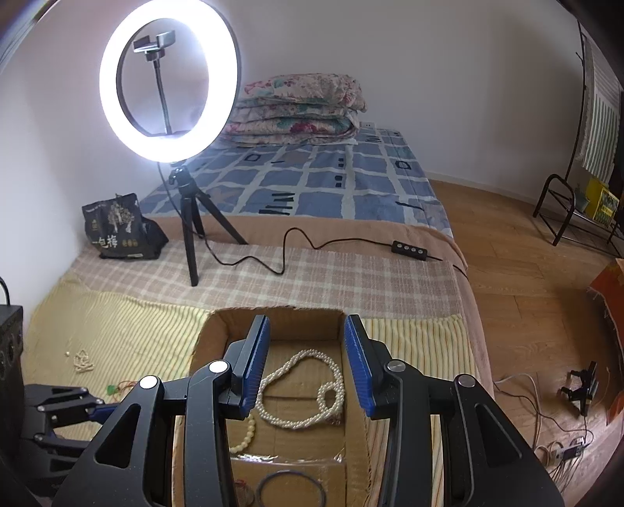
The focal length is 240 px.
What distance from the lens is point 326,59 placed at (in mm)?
1017

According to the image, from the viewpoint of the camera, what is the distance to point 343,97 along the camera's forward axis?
2.535 ft

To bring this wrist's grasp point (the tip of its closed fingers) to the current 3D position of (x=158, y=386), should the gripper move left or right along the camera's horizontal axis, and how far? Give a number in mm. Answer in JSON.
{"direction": "left", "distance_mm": 50}

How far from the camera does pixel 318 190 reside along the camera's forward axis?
2.115ft

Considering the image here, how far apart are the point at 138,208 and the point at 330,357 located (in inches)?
17.33

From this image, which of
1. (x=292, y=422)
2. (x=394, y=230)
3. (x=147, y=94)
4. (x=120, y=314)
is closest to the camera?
(x=292, y=422)

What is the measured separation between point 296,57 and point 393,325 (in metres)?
1.460

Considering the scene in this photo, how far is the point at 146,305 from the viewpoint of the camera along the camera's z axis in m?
0.355

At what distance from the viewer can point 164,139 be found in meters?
0.270

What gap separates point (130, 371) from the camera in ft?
0.862

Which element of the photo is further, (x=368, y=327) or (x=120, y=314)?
(x=120, y=314)

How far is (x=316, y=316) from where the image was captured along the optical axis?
0.895 feet

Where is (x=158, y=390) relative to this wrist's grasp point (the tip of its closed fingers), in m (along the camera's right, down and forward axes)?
(-0.049, 0.006, -0.070)

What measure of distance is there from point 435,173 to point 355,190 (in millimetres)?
1099

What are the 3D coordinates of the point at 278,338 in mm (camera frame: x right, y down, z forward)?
(-36, 102, 298)

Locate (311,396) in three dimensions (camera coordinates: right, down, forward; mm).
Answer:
(5, 158, 245)

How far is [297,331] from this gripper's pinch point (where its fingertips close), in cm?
16.9

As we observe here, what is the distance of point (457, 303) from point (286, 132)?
938 mm

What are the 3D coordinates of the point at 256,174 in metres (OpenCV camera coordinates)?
(-0.170, -0.285, 0.756)

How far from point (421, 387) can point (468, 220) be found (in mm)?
1317

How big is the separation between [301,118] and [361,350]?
1.036m

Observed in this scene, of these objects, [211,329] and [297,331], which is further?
[297,331]

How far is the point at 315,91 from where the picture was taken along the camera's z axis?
774 mm

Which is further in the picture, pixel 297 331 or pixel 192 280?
pixel 192 280

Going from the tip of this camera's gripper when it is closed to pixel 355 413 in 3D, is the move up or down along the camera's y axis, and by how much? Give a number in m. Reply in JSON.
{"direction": "down", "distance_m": 0.114}

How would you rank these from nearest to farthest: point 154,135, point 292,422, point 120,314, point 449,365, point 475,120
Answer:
point 292,422 → point 449,365 → point 154,135 → point 120,314 → point 475,120

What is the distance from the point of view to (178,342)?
30.5 centimetres
